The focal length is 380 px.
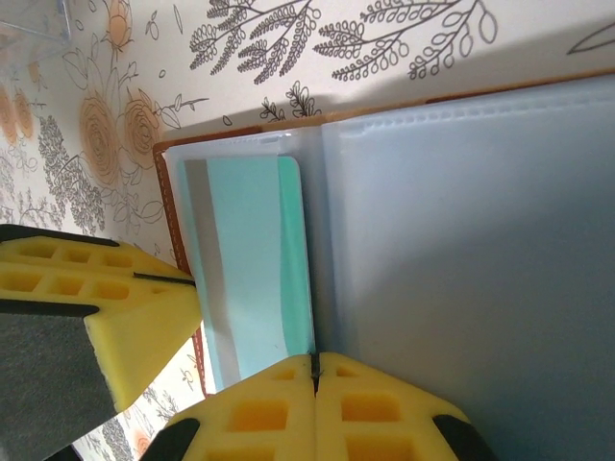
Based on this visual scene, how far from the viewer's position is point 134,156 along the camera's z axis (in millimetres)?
151

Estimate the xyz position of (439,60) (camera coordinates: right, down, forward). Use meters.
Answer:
(0.024, -0.031, 0.068)

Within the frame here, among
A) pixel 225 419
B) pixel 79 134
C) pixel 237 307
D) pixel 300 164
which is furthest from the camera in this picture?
pixel 79 134

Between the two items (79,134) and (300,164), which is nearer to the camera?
(300,164)

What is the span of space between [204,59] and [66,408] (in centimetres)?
10.8

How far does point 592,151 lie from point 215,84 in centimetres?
9.3

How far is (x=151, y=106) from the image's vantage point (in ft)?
0.439

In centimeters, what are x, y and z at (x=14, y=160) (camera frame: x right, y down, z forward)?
(-21.3, -5.0, 26.7)

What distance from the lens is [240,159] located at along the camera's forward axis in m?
0.098

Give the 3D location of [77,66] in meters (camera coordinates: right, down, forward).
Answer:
(-0.104, -0.073, 0.166)

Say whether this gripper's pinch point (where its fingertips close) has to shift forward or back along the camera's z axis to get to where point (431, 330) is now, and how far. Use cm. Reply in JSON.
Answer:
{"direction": "back", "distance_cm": 1.9}

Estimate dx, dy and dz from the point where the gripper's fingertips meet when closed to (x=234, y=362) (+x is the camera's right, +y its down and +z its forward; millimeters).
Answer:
(-26, 9, 31)

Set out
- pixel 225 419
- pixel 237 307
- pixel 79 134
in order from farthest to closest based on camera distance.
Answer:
pixel 79 134, pixel 237 307, pixel 225 419

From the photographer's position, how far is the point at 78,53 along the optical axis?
0.162 m

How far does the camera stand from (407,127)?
6.7cm

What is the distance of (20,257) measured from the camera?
0.115m

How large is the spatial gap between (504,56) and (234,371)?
4.56 inches

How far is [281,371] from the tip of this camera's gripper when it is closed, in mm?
15

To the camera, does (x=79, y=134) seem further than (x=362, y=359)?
Yes

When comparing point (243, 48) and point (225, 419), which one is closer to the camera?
point (225, 419)

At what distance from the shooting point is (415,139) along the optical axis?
0.067m

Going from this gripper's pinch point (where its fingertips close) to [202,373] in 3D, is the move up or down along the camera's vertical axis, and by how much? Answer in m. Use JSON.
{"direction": "down", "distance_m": 0.024}

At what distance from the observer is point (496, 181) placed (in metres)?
0.061

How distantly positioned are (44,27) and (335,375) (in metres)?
0.206

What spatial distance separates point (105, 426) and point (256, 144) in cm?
29.0

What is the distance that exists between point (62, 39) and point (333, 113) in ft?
0.505

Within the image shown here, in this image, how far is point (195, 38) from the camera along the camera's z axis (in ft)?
0.361
